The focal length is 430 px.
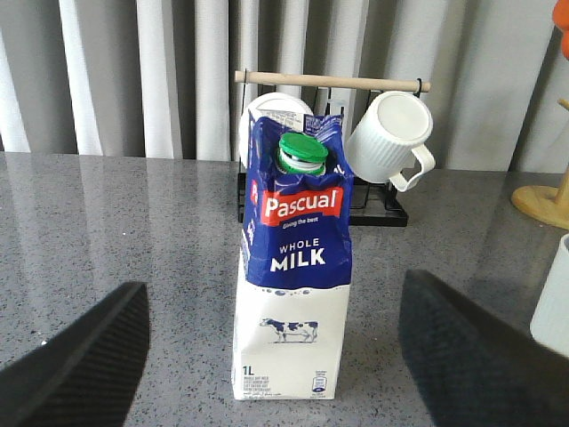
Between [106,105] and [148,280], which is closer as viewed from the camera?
[148,280]

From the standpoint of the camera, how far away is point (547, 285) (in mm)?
384

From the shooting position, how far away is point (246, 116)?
482 mm

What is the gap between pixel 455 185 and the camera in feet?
2.367

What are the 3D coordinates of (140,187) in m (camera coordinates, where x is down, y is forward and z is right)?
(-0.010, 0.625, -0.206)

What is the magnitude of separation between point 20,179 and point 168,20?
0.308 meters

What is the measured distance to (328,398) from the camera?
1.071 feet

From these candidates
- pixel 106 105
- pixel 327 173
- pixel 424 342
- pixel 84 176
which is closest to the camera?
pixel 424 342

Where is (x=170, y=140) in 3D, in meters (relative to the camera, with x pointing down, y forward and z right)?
(-0.089, 0.719, -0.189)

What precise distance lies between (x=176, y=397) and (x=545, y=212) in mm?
561

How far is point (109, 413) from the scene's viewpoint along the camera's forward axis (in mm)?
82

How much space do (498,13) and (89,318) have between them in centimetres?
76.0

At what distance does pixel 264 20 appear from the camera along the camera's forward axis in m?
0.661

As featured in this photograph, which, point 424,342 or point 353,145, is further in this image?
point 353,145

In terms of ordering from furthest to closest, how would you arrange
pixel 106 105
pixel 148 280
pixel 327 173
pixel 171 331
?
pixel 106 105, pixel 148 280, pixel 171 331, pixel 327 173

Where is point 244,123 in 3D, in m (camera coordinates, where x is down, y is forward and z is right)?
(-0.078, 0.483, -0.045)

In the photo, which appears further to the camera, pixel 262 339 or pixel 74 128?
pixel 74 128

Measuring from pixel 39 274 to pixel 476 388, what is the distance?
0.454m

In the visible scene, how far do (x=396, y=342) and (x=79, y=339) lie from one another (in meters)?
0.355

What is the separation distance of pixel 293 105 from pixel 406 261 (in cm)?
22.1

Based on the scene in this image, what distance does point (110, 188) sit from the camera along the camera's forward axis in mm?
614

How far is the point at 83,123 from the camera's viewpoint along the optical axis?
2.291 ft

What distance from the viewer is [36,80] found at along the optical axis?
0.679m
